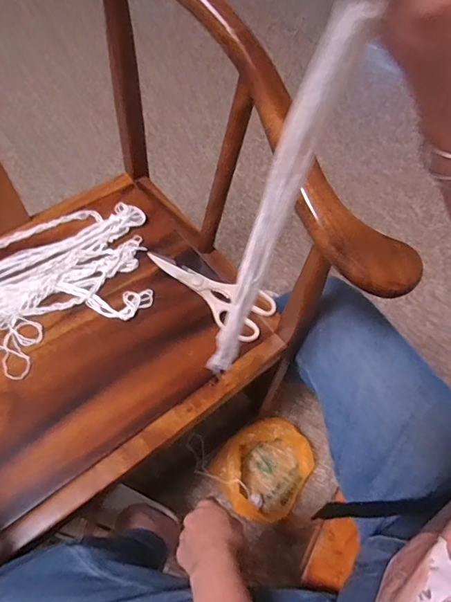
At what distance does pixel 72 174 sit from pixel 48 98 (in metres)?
0.389

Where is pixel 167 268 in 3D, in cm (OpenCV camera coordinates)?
(-8.9, -4.9, 67.1)

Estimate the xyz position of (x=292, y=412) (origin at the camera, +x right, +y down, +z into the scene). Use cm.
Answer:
(15.6, 26.1, 103.1)

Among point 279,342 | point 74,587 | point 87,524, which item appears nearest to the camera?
point 74,587

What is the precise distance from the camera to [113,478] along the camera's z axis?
526mm

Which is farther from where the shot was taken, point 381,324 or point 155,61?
point 155,61

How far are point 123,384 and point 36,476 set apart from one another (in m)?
0.147

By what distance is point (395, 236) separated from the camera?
1.346 metres

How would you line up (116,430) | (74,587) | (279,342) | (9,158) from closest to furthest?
(74,587) → (116,430) → (279,342) → (9,158)

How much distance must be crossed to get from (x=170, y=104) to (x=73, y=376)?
4.205ft

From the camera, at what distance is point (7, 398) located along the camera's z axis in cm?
56.3

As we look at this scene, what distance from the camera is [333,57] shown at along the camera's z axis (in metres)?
0.208

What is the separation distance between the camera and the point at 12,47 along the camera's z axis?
1733 millimetres

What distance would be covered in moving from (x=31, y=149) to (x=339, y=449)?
4.395ft

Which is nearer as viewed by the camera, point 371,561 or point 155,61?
point 371,561

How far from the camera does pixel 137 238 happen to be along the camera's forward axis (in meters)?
0.692

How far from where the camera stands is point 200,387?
23.08 inches

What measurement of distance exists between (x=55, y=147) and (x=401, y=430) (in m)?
1.359

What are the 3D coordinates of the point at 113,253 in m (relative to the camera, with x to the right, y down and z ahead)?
(-0.171, -0.073, 0.677)

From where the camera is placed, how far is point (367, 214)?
136.5cm

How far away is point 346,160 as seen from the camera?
144.4 centimetres

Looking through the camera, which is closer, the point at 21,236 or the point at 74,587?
the point at 74,587

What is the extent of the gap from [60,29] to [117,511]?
5.988 ft
